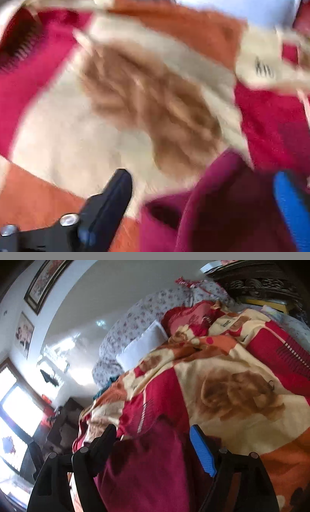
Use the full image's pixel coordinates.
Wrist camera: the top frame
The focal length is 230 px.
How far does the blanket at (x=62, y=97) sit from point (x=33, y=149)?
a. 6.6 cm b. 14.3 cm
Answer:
a
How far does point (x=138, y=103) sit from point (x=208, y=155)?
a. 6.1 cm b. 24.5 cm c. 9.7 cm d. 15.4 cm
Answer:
c
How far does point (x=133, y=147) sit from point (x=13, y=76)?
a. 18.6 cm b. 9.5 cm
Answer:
a
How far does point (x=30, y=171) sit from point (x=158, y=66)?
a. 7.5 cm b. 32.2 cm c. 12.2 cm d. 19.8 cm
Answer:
d
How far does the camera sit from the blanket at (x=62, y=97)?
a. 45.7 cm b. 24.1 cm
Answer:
b
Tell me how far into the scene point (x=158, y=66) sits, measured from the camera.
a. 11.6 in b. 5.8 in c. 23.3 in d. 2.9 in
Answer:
a
